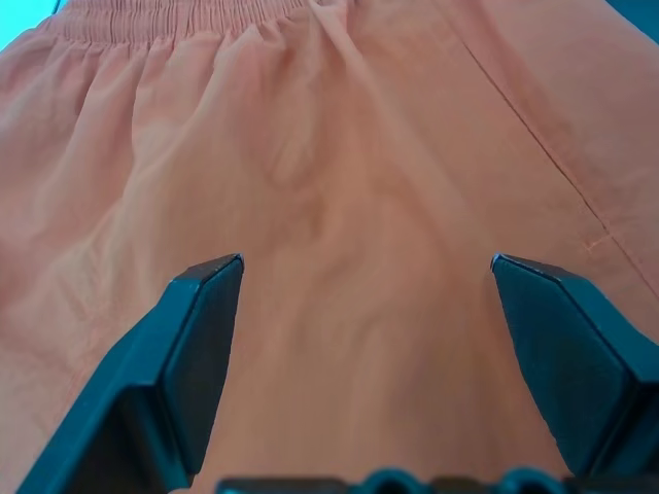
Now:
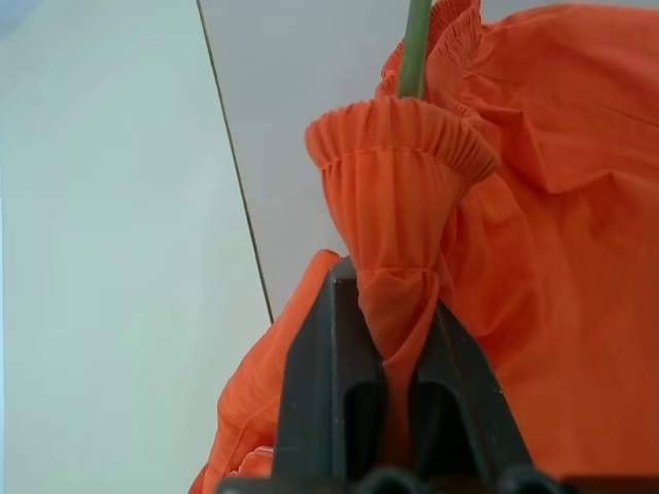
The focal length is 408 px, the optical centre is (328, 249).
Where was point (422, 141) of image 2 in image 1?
moved
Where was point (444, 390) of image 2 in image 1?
on the gripper
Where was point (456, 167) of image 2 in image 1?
moved
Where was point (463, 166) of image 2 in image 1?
moved
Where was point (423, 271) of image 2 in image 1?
moved
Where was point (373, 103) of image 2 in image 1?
moved
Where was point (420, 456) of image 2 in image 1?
on the gripper
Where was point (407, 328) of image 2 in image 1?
moved
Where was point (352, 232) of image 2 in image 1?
moved
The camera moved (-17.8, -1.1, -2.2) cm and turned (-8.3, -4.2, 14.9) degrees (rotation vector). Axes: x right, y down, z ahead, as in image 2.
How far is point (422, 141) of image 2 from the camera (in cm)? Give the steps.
Match in image 1: it moved, so can't triangulate
Estimated depth ≈ 6.3 cm
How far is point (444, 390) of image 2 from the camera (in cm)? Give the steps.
Match in image 1: it moves with the camera, so can't triangulate
Estimated depth ≈ 5.9 cm
